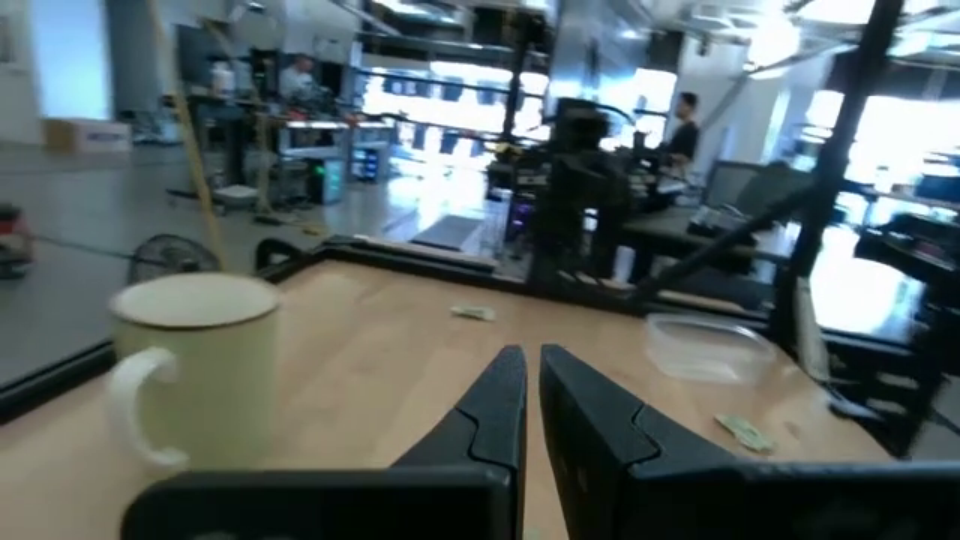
- left or right the mug: left
- the mug observed depth: 0.287 m
